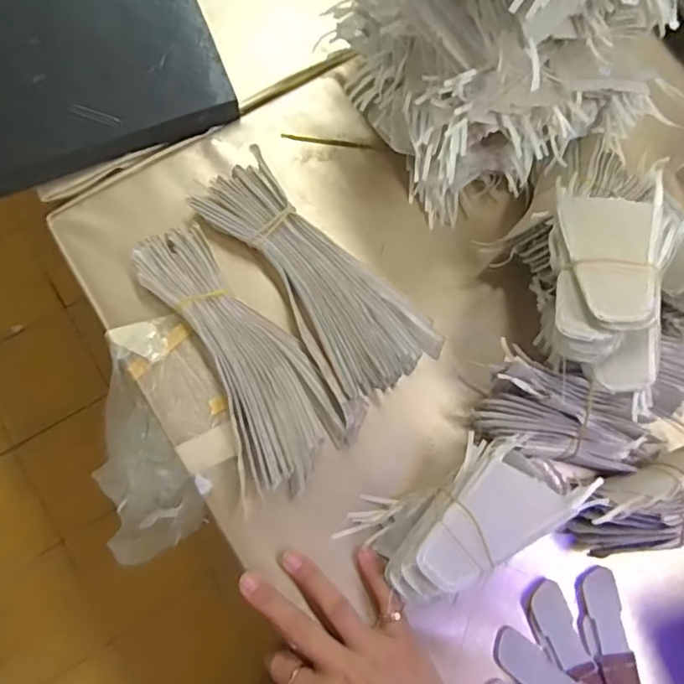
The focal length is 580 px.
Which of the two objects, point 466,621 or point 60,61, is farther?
point 60,61

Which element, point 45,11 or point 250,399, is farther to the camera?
point 45,11

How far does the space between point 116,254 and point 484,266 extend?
0.935ft

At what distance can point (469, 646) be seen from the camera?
39.5 centimetres

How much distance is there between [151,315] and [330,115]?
21.6cm

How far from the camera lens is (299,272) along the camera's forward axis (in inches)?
16.98

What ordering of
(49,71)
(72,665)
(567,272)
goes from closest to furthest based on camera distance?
(567,272) < (49,71) < (72,665)

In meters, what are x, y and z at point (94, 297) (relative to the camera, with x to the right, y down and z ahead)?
(-0.189, -0.034, 0.446)

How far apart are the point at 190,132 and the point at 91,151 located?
0.250 feet

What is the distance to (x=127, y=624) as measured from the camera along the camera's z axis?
3.490 ft

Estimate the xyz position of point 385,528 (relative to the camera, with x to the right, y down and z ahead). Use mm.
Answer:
(30, 129, 405)

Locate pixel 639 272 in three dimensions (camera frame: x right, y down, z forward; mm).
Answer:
(174, -40, 341)

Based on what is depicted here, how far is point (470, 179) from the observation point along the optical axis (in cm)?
45.4

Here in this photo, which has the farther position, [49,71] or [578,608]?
[49,71]

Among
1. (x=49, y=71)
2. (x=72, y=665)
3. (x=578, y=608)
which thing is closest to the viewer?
(x=578, y=608)

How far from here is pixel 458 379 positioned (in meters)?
0.44

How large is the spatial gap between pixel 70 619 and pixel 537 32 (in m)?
1.15

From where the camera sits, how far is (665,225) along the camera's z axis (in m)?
0.35

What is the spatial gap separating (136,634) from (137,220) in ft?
2.95

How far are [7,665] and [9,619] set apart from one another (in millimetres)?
73

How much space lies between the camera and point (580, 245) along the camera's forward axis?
364 millimetres

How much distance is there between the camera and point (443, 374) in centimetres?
43.7

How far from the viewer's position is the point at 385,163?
18.54 inches
